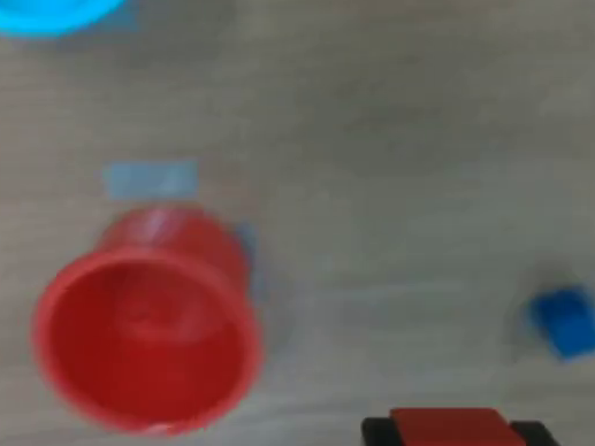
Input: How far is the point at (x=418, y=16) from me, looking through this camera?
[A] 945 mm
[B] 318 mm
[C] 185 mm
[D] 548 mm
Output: [B]
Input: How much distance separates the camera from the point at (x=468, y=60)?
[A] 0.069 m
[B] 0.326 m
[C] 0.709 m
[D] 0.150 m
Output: [B]
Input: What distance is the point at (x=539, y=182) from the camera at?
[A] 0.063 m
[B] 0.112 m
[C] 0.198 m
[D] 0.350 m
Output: [D]
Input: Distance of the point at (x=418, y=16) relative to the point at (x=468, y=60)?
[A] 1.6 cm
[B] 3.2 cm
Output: [B]
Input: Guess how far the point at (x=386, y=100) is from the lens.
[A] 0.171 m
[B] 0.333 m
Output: [B]
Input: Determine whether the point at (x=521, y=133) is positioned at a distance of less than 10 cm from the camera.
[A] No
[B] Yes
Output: [A]
